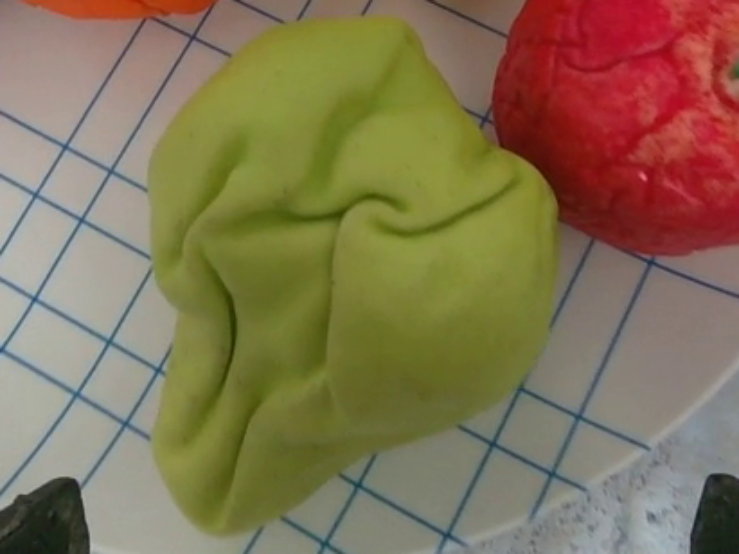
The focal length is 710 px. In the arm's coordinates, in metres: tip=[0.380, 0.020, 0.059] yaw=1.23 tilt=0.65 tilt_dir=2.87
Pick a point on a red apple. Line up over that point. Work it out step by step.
Red apple: pixel (691, 62)
Where the gripper would land: (402, 481)
Gap right in the image ≈ 0.041 m
Gap up in the image ≈ 0.059 m
Image right, in the arm's axes = (cos(yaw), sin(yaw)) = (cos(1.23), sin(1.23)) = (0.334, 0.942)
Image up, in the arm's axes = (-sin(yaw), cos(yaw)) = (-0.942, 0.334)
Move = gap right * image right + gap up * image up = 0.041 * (0.334, 0.942) + 0.059 * (-0.942, 0.334) = (-0.042, 0.058) m
New position = tip + move = (0.380, 0.020) + (-0.042, 0.058) = (0.338, 0.078) m
Distance to move = sqrt((-0.042)^2 + 0.058^2) = 0.072 m
Lined up before moving (within 0.02 m)? 0.072 >= 0.02, so no
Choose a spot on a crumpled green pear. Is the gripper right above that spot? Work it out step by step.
Crumpled green pear: pixel (344, 259)
Where the gripper would land: (402, 481)
Gap right in the image ≈ -0.005 m
Gap up in the image ≈ 0.033 m
Image right, in the arm's axes = (cos(yaw), sin(yaw)) = (cos(1.23), sin(1.23)) = (0.334, 0.942)
Image up, in the arm's axes = (-sin(yaw), cos(yaw)) = (-0.942, 0.334)
Move = gap right * image right + gap up * image up = -0.005 * (0.334, 0.942) + 0.033 * (-0.942, 0.334) = (-0.033, 0.006) m
New position = tip + move = (0.380, 0.020) + (-0.033, 0.006) = (0.347, 0.026) m
Distance to move = sqrt((-0.033)^2 + 0.006^2) = 0.034 m
Lined up (within 0.02 m)? 0.034 >= 0.02, so no
